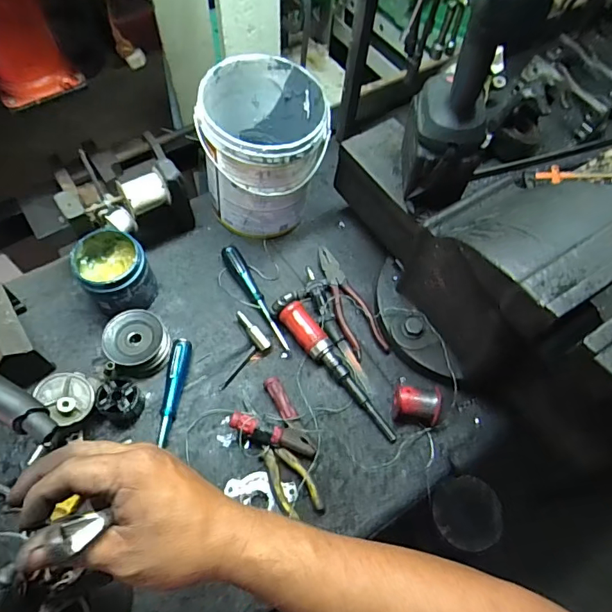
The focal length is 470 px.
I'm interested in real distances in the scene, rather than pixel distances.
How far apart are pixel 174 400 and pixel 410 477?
1.072 feet

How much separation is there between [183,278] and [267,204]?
17.4 centimetres

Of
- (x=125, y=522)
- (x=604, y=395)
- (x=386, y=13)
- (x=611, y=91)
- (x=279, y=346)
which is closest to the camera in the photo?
(x=125, y=522)

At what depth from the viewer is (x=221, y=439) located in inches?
24.45

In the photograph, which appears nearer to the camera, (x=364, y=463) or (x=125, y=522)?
(x=125, y=522)

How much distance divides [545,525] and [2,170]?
2.56 metres

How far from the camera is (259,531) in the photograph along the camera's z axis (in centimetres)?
31.5

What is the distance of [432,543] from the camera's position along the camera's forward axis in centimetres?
127.7

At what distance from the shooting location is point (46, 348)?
2.176 ft

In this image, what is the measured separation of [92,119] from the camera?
2.08 m

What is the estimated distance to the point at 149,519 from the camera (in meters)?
0.29

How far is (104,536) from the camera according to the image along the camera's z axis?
0.933 feet

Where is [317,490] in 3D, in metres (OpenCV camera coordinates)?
(0.015, 0.233, 0.590)

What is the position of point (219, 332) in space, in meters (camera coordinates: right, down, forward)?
(-0.125, 0.039, 0.679)

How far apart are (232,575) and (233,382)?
0.36m

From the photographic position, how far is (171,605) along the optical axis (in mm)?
542

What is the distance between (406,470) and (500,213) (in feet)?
1.11

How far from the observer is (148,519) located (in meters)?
0.29

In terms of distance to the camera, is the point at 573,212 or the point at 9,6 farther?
the point at 9,6

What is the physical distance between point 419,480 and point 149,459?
407 mm

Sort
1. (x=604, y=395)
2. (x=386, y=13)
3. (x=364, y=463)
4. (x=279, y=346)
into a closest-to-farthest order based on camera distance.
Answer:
(x=604, y=395)
(x=364, y=463)
(x=279, y=346)
(x=386, y=13)

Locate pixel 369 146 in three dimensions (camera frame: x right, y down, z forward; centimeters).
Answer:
(8.9, -22.5, 65.9)

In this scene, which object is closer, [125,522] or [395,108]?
[125,522]
